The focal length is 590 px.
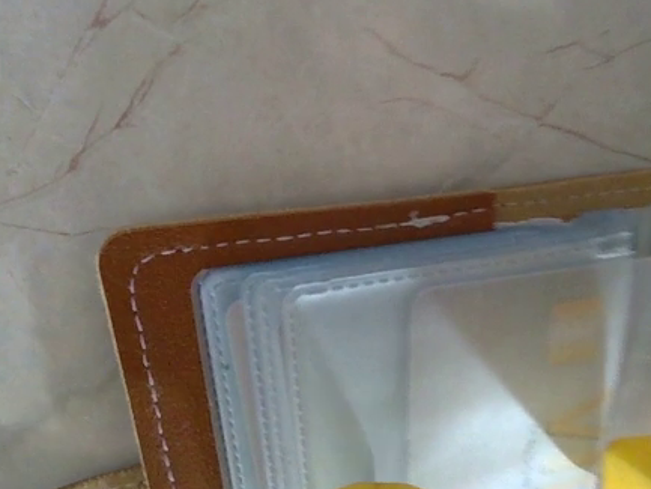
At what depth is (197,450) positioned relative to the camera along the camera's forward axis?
0.094 m

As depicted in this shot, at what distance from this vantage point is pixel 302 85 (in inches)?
3.33

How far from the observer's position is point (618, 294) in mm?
90

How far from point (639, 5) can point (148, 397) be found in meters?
0.096

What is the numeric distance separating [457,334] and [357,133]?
3.3 centimetres

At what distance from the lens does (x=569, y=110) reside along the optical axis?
3.65 inches

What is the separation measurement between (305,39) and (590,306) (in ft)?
0.190

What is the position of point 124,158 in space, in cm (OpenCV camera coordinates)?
(-2.7, -1.1, 8.3)

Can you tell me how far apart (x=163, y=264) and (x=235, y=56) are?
30 mm

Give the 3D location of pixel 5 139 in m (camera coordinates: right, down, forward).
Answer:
(-0.041, -0.013, 0.080)

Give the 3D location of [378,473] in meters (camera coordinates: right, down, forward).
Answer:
(0.008, 0.036, 0.091)

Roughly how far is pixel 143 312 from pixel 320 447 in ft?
0.110

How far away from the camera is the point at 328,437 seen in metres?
0.089

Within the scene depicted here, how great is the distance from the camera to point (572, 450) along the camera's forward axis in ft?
0.315

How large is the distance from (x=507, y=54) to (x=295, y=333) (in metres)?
0.052

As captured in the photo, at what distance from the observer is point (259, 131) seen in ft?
0.280

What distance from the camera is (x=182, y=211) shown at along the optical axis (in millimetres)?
87

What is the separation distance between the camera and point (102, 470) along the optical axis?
9.8cm
